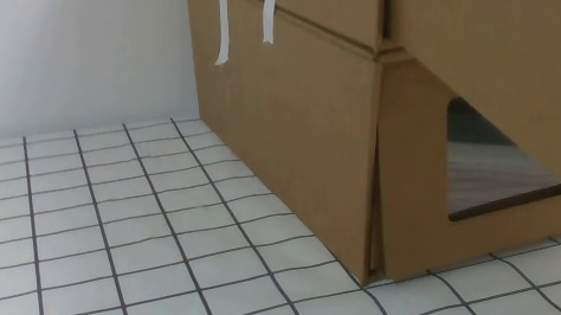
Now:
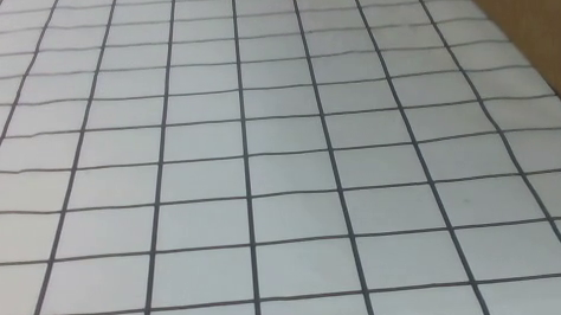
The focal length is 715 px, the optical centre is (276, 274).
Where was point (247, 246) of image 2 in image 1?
out of view
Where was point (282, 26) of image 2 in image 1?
[80, 219]
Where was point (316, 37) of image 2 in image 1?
[115, 227]
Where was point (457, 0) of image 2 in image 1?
[244, 178]
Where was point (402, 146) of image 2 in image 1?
out of view
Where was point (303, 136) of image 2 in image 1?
out of view
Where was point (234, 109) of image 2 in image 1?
[33, 312]
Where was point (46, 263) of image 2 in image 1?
out of view
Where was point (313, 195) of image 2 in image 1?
out of view
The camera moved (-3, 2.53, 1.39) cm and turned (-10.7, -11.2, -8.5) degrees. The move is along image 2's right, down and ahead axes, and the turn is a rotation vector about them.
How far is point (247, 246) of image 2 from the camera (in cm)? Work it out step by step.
Match in image 1: out of view, so can't triangulate
Estimated depth ~ 34.3 cm
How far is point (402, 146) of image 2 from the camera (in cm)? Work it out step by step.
Match in image 1: out of view, so can't triangulate
Estimated depth ~ 40.4 cm
